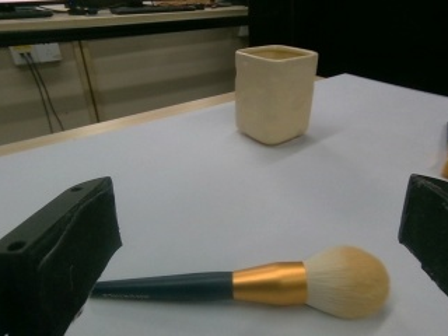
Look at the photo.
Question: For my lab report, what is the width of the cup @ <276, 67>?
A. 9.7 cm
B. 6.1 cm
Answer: A

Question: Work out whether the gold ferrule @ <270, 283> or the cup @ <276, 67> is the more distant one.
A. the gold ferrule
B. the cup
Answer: B

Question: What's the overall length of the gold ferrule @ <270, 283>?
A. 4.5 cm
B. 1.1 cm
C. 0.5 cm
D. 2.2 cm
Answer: A

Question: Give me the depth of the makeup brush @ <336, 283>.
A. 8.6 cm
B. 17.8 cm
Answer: B

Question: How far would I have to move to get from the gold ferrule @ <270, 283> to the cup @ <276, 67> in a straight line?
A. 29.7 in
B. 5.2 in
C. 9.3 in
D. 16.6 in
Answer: C

